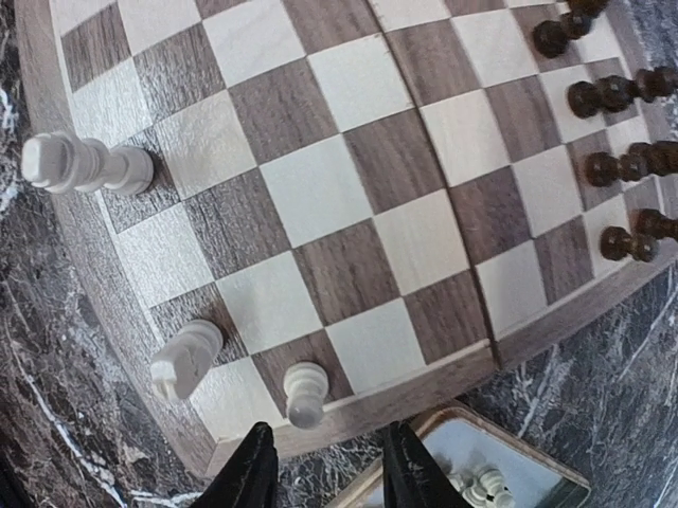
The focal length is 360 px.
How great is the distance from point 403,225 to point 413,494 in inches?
3.39

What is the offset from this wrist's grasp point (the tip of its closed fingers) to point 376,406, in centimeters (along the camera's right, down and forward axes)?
(1.8, 0.8, 4.1)

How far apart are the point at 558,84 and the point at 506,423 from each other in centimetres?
17.3

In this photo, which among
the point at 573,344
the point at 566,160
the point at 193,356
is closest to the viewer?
the point at 193,356

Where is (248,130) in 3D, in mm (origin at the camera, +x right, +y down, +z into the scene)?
(-27, -42, 117)

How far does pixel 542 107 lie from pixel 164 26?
0.493 ft

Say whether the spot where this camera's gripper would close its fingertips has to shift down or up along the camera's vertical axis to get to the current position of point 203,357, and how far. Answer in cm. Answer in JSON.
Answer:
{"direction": "up", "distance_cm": 1.9}

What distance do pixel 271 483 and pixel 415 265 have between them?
0.086 m

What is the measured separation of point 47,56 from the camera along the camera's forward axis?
105 mm

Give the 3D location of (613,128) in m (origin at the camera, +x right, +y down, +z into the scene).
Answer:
(0.130, -0.058, 0.123)

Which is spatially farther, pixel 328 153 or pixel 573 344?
pixel 573 344

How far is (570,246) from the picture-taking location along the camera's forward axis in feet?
0.425

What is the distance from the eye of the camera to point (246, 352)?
0.422 feet

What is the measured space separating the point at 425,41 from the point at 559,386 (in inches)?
7.47

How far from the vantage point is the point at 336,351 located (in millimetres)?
130

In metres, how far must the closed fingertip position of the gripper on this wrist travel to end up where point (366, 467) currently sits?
0.098

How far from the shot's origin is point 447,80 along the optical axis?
11.7 cm

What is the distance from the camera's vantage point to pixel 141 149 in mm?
113

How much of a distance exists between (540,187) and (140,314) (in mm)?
163

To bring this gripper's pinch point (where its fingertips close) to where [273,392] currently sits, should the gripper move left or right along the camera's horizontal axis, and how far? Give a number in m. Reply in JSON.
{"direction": "left", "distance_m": 0.022}

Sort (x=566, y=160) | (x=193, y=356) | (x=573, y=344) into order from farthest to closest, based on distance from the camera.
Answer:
1. (x=573, y=344)
2. (x=566, y=160)
3. (x=193, y=356)

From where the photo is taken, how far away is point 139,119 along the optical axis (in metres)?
0.113

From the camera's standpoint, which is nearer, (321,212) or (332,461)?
(321,212)

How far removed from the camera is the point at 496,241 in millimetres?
127

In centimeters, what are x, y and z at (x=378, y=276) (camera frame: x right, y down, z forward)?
(1.7, 0.8, 12.6)

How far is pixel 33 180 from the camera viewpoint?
0.064 metres

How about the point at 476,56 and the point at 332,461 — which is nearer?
the point at 476,56
